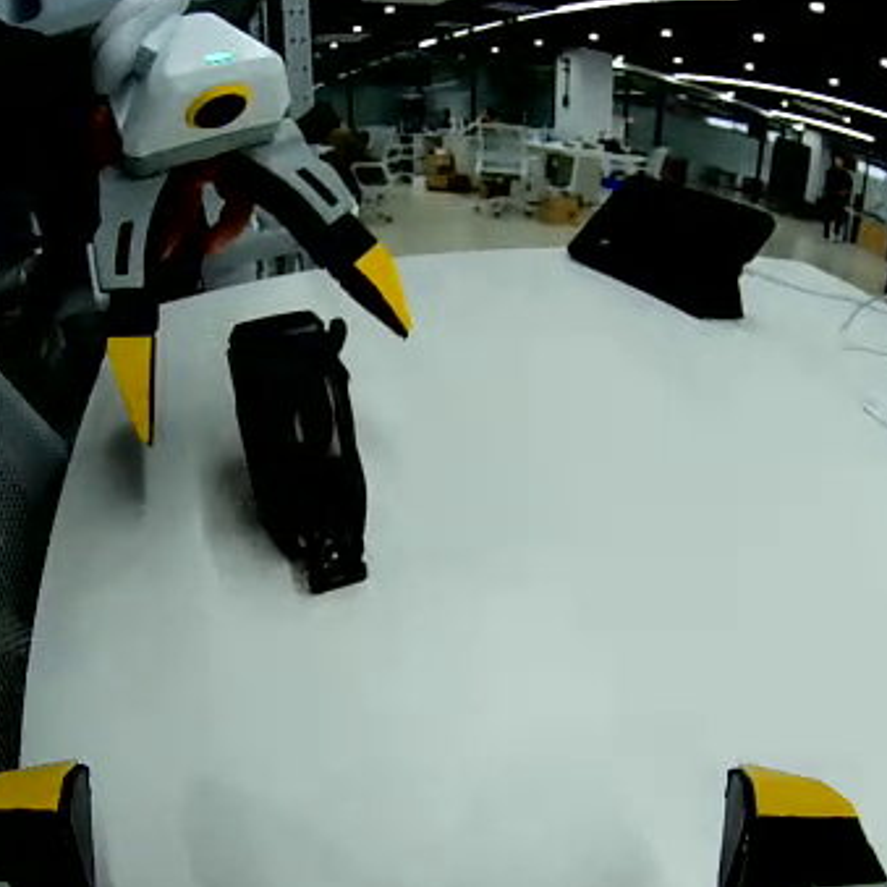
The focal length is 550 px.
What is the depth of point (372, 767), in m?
0.159
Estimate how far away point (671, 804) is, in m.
0.142
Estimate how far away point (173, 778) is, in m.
0.153
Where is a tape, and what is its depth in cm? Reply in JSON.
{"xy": [294, 446], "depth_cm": 21.0}
